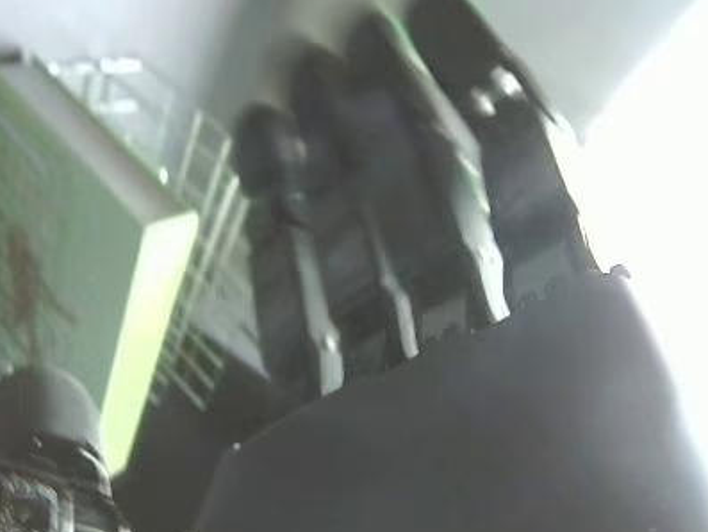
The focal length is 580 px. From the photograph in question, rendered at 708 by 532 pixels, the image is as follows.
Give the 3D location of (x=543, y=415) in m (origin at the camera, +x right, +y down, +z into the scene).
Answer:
(0.022, 0.017, 0.066)

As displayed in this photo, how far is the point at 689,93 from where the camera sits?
0.40 m

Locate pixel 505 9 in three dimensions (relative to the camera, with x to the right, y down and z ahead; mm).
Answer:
(111, -189, 423)

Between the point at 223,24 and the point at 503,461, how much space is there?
0.43 meters

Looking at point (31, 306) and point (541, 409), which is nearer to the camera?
point (541, 409)

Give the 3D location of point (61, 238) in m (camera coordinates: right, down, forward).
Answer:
(-0.151, -0.014, 0.300)

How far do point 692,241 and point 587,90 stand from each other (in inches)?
5.44

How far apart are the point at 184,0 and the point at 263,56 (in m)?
0.11

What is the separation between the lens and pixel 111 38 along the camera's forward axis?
1.180ft

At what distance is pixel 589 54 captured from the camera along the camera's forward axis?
41.3 cm

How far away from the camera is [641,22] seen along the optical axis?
39.7cm

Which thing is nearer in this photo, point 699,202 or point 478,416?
point 478,416

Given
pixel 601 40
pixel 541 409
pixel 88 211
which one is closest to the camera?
pixel 541 409

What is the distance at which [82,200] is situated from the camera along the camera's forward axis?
0.28m

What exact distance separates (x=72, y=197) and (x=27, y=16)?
111mm

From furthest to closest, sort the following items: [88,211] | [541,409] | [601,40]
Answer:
[601,40]
[88,211]
[541,409]

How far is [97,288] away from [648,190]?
0.38 metres

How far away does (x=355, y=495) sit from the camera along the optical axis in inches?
2.99

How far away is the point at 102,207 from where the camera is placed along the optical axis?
267mm

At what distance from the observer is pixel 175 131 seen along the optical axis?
0.46 metres

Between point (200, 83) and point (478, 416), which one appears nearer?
point (478, 416)

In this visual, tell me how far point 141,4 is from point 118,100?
67mm

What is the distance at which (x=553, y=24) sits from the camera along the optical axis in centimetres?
41.5
